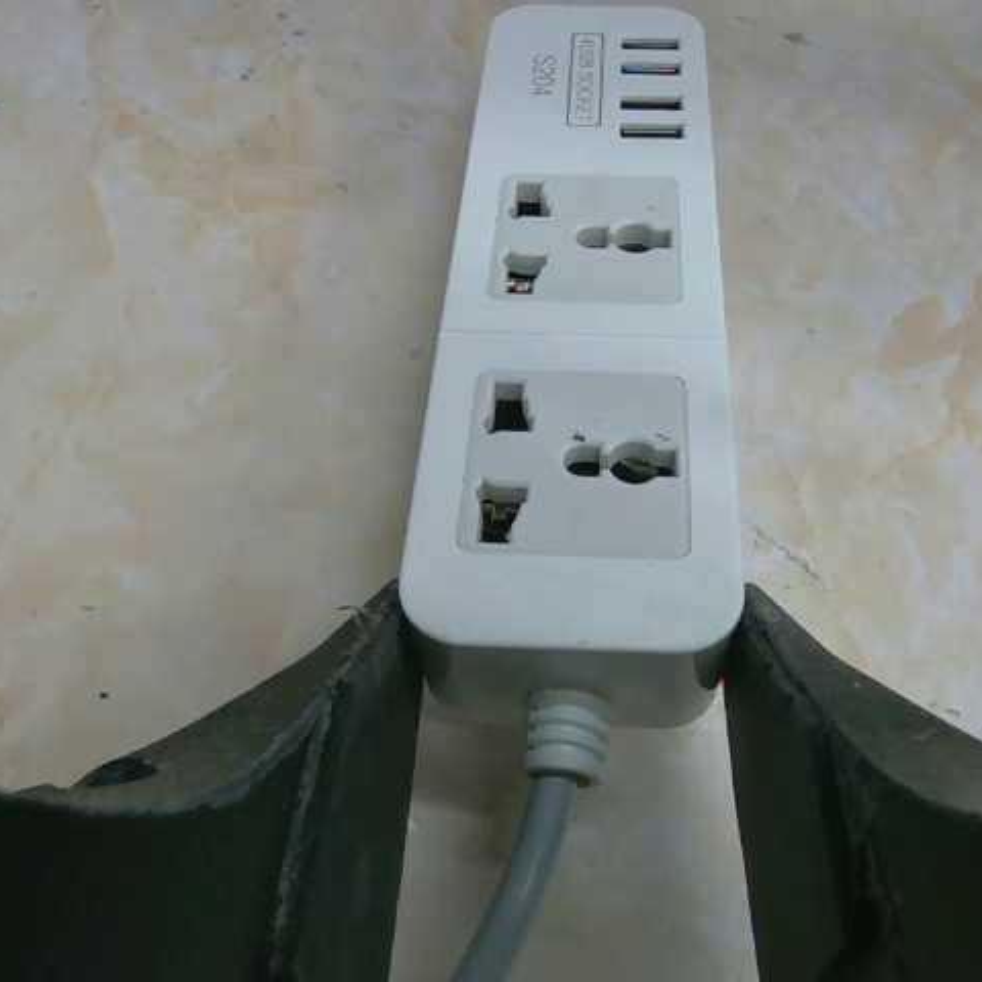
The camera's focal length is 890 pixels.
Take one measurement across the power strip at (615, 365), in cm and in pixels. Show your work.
True size ≈ 4.7 cm
Opposite edges: (436, 358), (726, 370)
Size in pixels = √((726 − 436)² + (370 − 358)²) = 290 px
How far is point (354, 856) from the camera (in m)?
0.097
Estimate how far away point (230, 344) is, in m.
0.188
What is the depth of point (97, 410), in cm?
17.7
